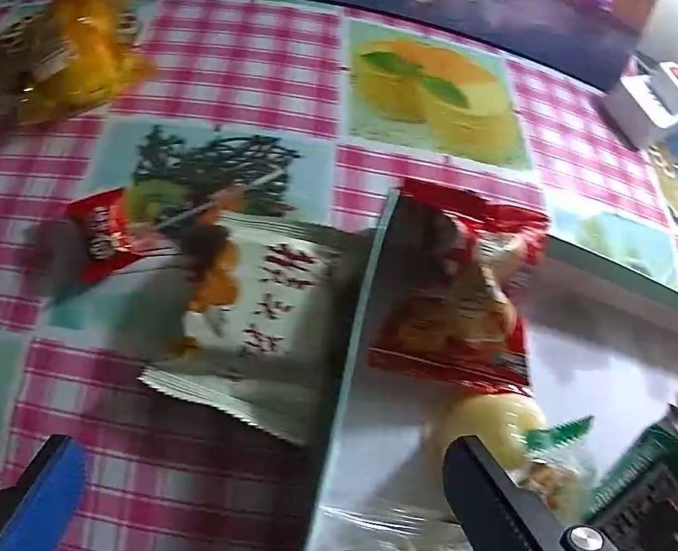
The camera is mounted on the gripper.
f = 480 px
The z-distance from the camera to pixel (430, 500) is 6.8 in.
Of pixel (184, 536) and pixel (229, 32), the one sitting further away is pixel (229, 32).
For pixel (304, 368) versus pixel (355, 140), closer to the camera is pixel (304, 368).
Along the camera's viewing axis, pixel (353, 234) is 8.0 in out.
